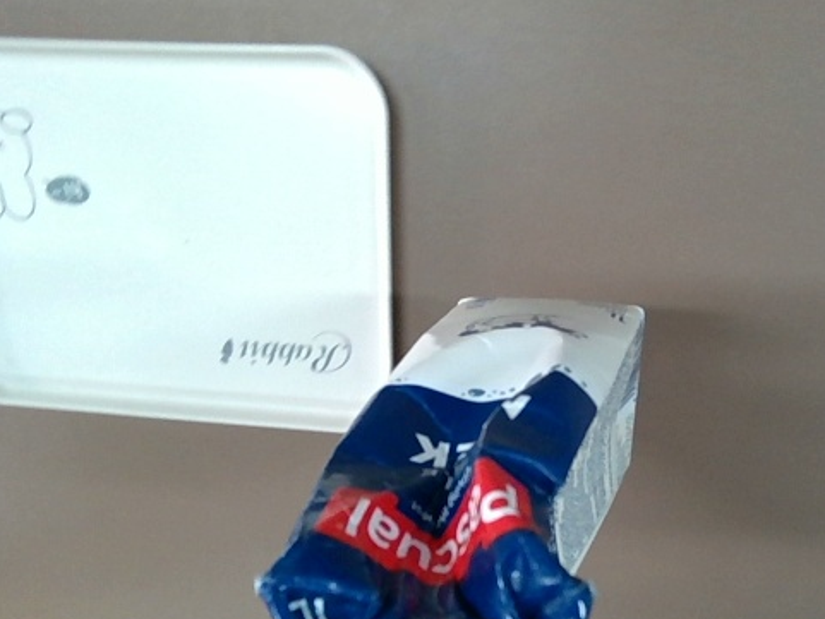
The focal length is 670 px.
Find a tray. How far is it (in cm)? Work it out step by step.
Location: (165, 210)
Edge pixels: (158, 416), (168, 44)
Size in pixels = √((168 − 158)² + (416 − 44)²) = 372 px
True size ≈ 23.1 cm
Depth = focal length × true size / size in pixels = 670 × 23.1 / 372 = 41.6 cm
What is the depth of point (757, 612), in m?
0.451
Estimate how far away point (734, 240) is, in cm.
36.5
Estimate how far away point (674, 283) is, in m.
0.378
